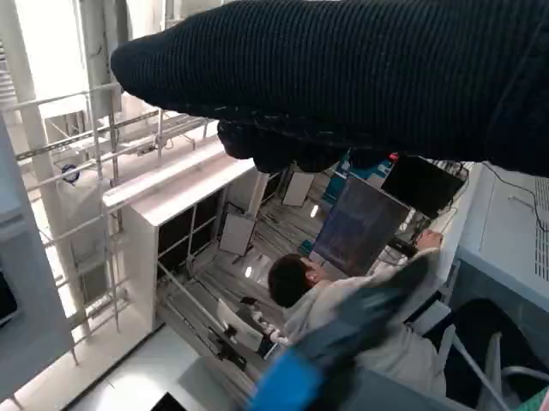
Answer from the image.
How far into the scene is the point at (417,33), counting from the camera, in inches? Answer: Approximately 2 in.
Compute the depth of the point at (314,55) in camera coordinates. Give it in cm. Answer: Approximately 6 cm.
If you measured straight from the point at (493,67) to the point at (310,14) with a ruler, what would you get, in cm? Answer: Approximately 3 cm.
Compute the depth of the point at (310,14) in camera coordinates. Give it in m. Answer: Approximately 0.06 m.
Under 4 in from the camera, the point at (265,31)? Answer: Yes.
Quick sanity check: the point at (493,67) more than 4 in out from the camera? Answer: No.
